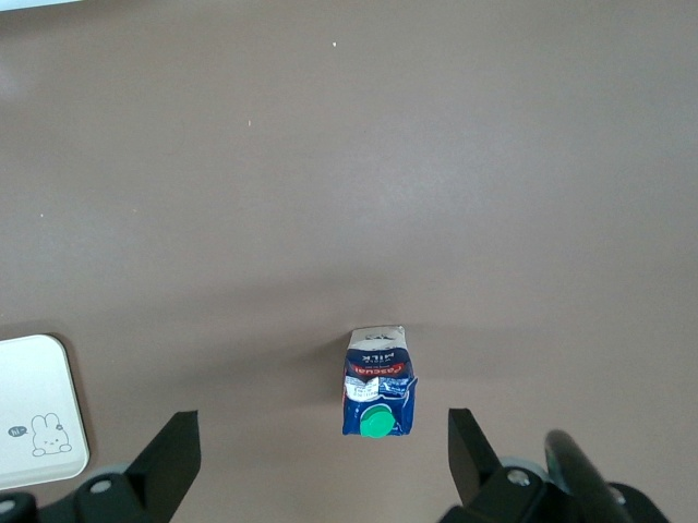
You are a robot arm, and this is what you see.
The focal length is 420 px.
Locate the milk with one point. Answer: column 377, row 385
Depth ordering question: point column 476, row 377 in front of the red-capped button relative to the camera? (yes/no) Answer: can't see any red-capped button
